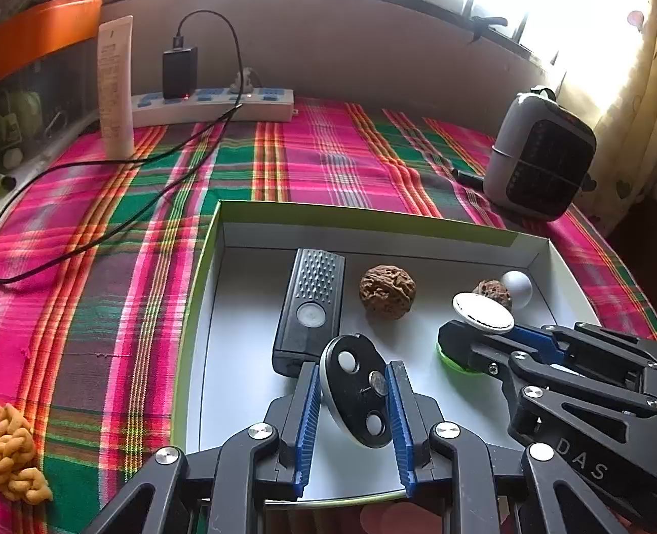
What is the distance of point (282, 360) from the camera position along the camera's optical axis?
122 mm

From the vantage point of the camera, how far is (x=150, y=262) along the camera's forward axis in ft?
0.565

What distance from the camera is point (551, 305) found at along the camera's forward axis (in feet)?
0.637

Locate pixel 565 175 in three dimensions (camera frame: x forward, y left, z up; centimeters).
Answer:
(24.7, -24.2, 10.2)

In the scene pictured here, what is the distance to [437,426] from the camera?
0.242 ft

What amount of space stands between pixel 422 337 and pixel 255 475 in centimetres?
12.4

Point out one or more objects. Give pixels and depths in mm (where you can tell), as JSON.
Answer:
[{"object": "pink block", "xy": [403, 530], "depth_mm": 78}, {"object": "white tray", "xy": [210, 312], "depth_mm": 150}, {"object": "black oval disc", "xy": [357, 390], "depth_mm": 106}, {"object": "pink-and-green plaid tablecloth", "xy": [99, 276], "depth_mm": 157}, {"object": "white power strip", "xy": [216, 102], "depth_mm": 322}, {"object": "pale tube", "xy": [117, 86]}]

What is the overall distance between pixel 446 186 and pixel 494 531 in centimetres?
30.4

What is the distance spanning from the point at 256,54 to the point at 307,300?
18.37 inches

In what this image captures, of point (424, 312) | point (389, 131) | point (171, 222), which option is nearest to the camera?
point (424, 312)

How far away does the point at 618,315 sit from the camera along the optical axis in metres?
0.216

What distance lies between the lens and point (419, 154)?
1.152 feet

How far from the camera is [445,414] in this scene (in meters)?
0.133

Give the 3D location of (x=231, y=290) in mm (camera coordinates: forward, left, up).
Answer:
(165, 53, -12)

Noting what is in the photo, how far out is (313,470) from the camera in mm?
108

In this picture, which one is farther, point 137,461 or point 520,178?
point 520,178

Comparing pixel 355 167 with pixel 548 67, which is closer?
pixel 355 167

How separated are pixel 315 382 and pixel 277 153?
239 mm
